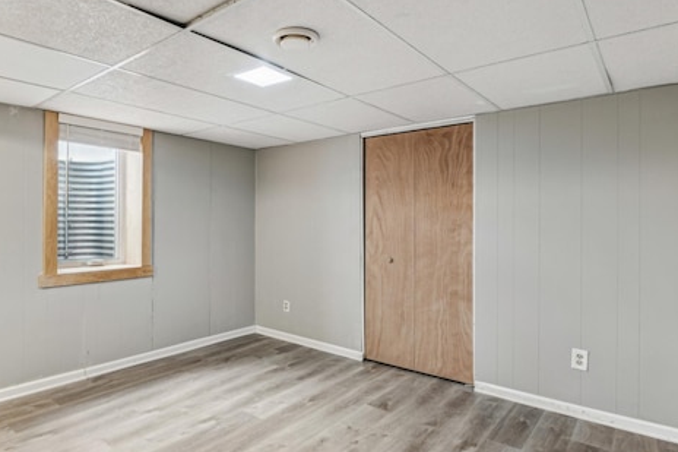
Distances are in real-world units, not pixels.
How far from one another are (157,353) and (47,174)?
195 cm

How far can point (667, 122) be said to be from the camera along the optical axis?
3.02m

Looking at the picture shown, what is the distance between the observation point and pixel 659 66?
2.64m

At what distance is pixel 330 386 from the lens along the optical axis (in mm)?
3623

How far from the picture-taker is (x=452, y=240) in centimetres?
387

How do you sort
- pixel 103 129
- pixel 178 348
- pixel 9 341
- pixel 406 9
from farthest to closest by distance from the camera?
pixel 178 348 → pixel 103 129 → pixel 9 341 → pixel 406 9

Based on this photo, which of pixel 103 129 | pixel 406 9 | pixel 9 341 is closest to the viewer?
pixel 406 9

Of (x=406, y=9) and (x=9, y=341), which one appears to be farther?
(x=9, y=341)

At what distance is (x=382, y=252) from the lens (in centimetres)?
425

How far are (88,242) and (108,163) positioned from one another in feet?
2.55

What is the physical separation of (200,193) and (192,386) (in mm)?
2019

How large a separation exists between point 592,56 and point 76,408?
395cm

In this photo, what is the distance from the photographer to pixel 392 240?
419 cm

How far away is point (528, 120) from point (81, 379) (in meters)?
4.20

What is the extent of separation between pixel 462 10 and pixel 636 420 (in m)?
2.87

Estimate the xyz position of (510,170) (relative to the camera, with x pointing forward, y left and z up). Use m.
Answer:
(3.56, -1.32, 0.44)

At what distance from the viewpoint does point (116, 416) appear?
9.38 feet

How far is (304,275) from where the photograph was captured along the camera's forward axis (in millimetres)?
4757

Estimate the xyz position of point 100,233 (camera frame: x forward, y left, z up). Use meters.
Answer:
(3.84, 2.28, -0.07)

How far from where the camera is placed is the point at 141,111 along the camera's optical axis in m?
3.30

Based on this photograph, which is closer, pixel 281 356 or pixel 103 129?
pixel 103 129

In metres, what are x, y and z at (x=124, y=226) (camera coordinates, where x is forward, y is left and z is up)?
(4.04, 2.13, 0.00)

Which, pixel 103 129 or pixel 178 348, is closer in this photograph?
pixel 103 129
